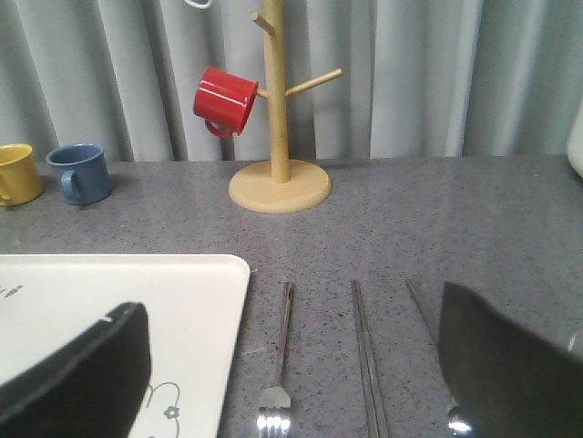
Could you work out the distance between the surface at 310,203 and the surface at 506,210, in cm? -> ~25.4 cm
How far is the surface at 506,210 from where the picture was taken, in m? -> ~0.583 m
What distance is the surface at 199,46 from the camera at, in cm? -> ~67.1 cm
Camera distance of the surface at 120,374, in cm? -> ~9.8 cm
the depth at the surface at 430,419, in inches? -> ~13.4 in
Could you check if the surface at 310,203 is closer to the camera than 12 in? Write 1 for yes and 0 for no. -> 0
